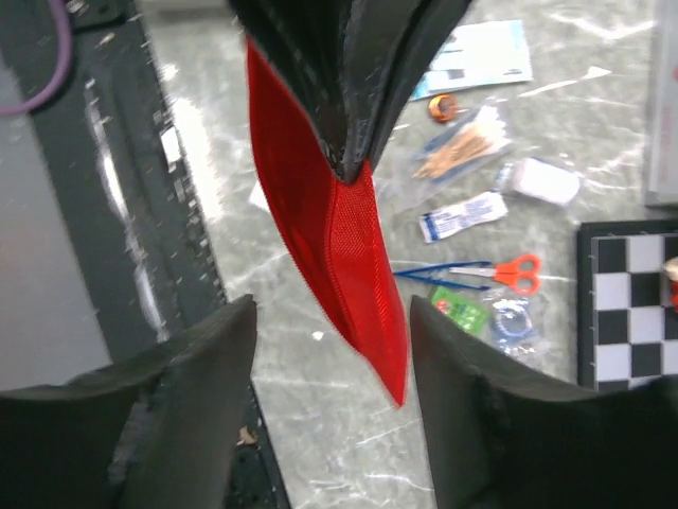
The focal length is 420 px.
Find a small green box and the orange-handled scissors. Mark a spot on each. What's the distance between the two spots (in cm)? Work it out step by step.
Small green box: at (469, 315), depth ~ 40.1 cm
Orange-handled scissors: at (516, 275), depth ~ 41.5 cm
Gap across the image ~ 6.4 cm
Depth gap = 41.5 - 40.1 = 1.4 cm
Distance = sqrt(gap across the image**2 + depth gap**2) = sqrt(6.4**2 + 1.4**2) = 6.6 cm
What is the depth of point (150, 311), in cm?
38.7
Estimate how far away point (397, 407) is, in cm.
41.5
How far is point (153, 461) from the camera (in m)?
0.07
